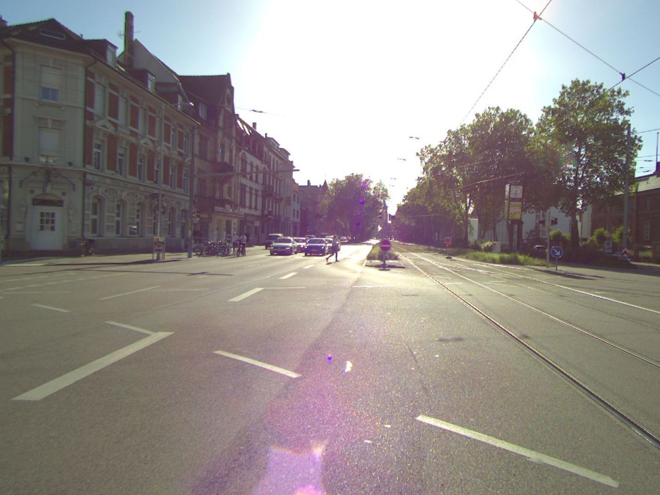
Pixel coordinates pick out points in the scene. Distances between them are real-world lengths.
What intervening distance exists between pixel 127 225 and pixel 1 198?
998 centimetres

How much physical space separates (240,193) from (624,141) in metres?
42.9

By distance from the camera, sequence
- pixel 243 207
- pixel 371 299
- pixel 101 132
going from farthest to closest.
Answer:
1. pixel 243 207
2. pixel 101 132
3. pixel 371 299

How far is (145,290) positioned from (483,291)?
29.4 ft

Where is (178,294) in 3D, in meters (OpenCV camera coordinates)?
(-3.51, 1.06, 10.80)

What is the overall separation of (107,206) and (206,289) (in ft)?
69.8

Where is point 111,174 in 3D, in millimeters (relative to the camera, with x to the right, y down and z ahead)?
(-13744, -4446, 29362)

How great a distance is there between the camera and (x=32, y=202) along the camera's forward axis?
84.8 ft

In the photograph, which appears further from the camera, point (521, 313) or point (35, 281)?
point (35, 281)

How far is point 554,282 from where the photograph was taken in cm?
1650

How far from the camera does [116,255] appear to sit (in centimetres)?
2672

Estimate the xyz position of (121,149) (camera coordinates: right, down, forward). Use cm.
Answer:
(-1395, -634, 3117)

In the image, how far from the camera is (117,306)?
895cm

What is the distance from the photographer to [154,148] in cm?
3510

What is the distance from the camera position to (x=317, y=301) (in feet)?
33.0

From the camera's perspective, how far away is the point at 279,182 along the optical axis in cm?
7798

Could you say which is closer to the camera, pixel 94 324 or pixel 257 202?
pixel 94 324

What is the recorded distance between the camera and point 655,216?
6014 cm

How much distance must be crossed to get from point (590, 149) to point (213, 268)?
39.2 m

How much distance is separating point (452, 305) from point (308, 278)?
655 cm

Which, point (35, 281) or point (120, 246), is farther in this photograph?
point (120, 246)

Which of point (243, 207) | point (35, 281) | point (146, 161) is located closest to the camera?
point (35, 281)

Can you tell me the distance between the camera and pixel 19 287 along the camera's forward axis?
12.0 m
